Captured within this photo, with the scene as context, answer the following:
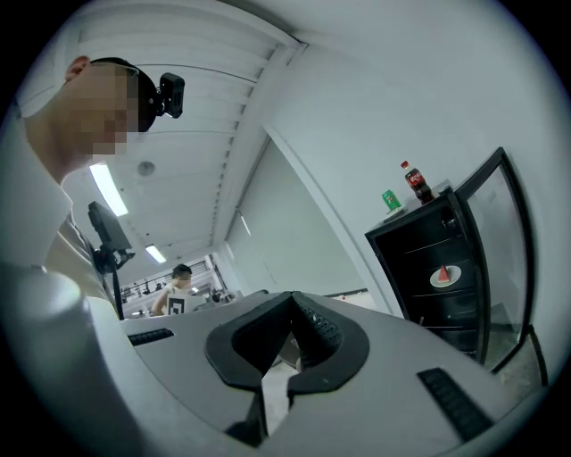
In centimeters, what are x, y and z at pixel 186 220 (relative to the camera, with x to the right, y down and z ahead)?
(-220.9, -16.4, 242.2)

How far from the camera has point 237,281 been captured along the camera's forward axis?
3.574 meters

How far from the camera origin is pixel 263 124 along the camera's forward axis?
50.81 inches

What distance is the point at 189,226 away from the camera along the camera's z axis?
8.592 feet

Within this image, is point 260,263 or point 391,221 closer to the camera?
point 391,221

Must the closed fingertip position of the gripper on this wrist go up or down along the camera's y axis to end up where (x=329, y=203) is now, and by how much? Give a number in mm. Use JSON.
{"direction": "up", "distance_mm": 241}

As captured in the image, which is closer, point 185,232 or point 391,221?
point 391,221

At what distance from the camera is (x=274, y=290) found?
7.706 feet

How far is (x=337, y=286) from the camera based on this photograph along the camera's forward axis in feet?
4.493

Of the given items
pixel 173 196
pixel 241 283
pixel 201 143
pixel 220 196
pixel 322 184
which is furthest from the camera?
pixel 241 283

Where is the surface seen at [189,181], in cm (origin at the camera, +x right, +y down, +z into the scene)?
(-162.4, -73.4, 178.2)

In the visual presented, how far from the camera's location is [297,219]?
1.529 m

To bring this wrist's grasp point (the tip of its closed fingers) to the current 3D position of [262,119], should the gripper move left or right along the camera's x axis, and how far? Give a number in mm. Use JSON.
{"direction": "left", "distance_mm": 326}

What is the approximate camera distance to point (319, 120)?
0.882 meters

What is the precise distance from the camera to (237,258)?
3.262 m

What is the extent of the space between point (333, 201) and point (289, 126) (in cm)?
82.3

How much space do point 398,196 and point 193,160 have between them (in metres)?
2.340

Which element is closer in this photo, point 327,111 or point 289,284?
point 327,111

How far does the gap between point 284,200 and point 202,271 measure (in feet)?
15.920

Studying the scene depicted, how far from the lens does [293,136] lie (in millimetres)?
1088

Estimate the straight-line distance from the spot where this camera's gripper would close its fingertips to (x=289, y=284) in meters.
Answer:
2.030

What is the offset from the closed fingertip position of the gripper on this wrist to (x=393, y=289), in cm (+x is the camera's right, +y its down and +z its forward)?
(47.0, 22.8, 38.8)

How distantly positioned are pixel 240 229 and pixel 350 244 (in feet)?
7.538

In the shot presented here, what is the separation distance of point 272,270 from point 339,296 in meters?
1.177

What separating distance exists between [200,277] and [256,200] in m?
4.448

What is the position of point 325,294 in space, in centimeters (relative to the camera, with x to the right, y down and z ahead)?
(40.7, 81.1, 152.8)

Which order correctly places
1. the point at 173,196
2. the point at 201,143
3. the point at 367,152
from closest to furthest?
the point at 367,152 → the point at 201,143 → the point at 173,196
